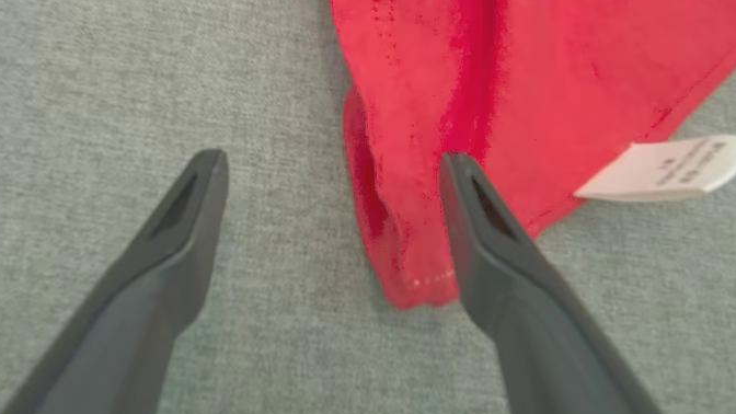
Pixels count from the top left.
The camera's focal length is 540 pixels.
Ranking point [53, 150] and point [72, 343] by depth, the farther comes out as point [53, 150].
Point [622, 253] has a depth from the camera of 0.146 m.
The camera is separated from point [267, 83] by 0.132 m.
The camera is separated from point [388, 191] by 0.115 m.
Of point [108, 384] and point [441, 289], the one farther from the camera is point [441, 289].
